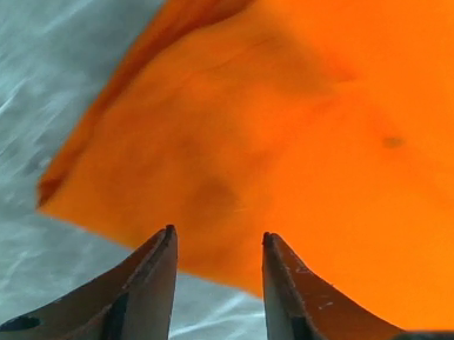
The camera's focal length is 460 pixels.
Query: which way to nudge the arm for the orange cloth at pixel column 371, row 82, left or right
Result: For the orange cloth at pixel column 371, row 82, it's right.
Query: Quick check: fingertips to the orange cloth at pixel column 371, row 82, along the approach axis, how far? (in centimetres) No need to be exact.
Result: Roughly 7 centimetres ahead of the tips.
